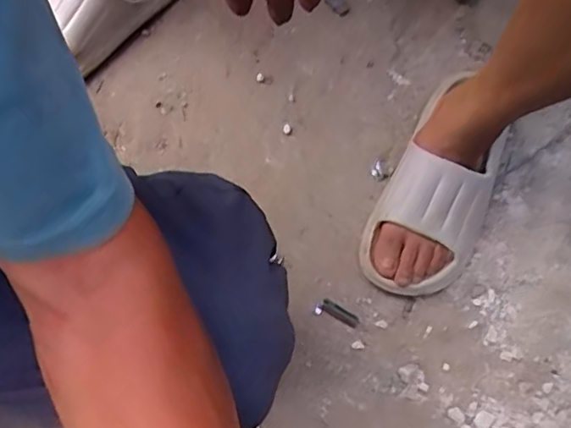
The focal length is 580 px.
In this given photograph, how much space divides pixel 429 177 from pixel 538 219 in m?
0.156

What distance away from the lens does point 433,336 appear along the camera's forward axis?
2.176ft

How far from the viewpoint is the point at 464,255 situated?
661 millimetres

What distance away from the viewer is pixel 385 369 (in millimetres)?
656

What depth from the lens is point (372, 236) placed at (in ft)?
2.208

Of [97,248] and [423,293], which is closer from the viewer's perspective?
[97,248]

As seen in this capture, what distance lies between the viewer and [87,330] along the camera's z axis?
0.961ft

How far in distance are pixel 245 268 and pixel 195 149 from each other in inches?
14.98

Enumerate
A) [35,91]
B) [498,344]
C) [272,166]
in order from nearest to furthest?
1. [35,91]
2. [498,344]
3. [272,166]

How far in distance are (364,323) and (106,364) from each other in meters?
0.425

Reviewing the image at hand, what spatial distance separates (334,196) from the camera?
721mm

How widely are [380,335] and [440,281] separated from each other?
0.305 feet

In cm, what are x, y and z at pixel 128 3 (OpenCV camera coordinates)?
(-20.9, -27.9, 77.2)

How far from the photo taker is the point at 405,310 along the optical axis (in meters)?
0.673

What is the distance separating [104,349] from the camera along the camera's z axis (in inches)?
11.47

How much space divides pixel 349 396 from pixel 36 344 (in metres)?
0.418

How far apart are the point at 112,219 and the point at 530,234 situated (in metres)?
0.561

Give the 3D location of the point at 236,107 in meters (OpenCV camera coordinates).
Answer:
(-0.065, -0.143, 0.775)

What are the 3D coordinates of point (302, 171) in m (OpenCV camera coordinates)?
(0.021, -0.055, 0.742)

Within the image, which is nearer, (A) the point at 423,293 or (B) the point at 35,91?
(B) the point at 35,91

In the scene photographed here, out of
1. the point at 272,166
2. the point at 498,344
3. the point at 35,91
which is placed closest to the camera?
the point at 35,91

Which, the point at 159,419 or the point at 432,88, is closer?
the point at 159,419

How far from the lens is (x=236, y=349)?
38.0cm
